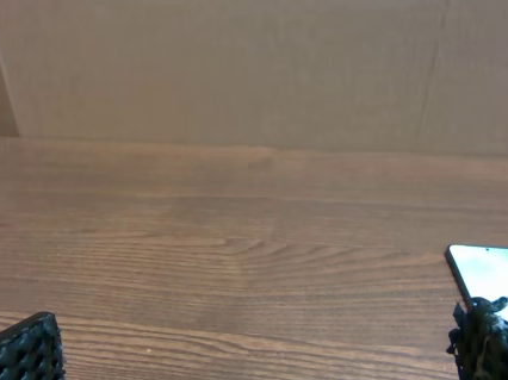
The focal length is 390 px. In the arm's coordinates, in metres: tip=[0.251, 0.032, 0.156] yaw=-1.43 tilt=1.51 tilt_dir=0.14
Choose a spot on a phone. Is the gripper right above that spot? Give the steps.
Phone: at (499, 272)
Going straight down, the gripper lands: below the picture
Gap right in the picture ≈ 0.228 m
Gap up in the picture ≈ 0.203 m
Picture right, in the arm's axes = (cos(yaw), sin(yaw)) = (cos(-1.43), sin(-1.43)) = (0.140, -0.990)
Picture up, in the arm's axes = (-sin(yaw), cos(yaw)) = (0.990, 0.140)
Move = gap right × picture right + gap up × picture up = 0.228 × (0.140, -0.990) + 0.203 × (0.990, 0.140) = (0.233, -0.197) m
Target = tip + move = (0.251, 0.032) + (0.233, -0.197) = (0.484, -0.165) m
Distance to move = √(0.233² + (-0.197)²) = 0.305 m
Lined up (within 0.02 m)? 0.305 ≥ 0.02, so no
